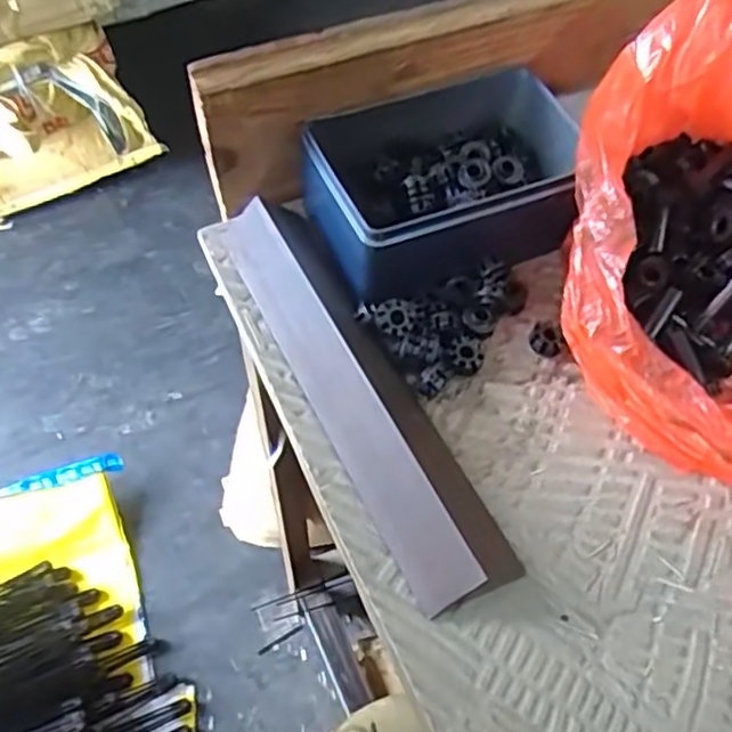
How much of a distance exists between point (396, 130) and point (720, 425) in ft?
0.796

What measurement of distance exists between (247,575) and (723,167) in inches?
36.57

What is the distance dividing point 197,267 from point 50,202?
1.275 feet

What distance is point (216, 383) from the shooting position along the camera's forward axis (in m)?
1.356

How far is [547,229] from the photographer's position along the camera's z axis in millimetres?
429

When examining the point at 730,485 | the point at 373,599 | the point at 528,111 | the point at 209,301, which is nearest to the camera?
the point at 373,599

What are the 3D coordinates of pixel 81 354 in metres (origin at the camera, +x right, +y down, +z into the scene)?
(-0.527, -0.022, 1.399)

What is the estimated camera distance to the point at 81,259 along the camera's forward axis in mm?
1531

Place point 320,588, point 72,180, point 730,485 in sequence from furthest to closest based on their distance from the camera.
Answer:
point 72,180 → point 320,588 → point 730,485

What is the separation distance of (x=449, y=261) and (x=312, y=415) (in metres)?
0.111

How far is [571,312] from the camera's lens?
1.222 feet

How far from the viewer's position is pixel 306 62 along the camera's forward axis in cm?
38.5

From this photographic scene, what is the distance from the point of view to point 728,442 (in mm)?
342

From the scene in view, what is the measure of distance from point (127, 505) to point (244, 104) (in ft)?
3.106

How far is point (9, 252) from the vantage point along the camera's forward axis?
1.583 m

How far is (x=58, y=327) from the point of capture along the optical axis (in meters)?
1.442

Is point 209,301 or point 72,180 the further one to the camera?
point 72,180

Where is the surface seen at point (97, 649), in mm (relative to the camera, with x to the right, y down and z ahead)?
(-379, 400, 1066)

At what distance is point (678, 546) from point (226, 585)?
2.934 feet

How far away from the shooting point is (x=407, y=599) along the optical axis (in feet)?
1.089

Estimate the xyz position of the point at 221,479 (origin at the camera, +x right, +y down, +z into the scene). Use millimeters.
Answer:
(-236, 186, 1235)

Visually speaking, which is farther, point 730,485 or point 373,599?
point 730,485

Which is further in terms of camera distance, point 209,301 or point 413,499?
point 209,301
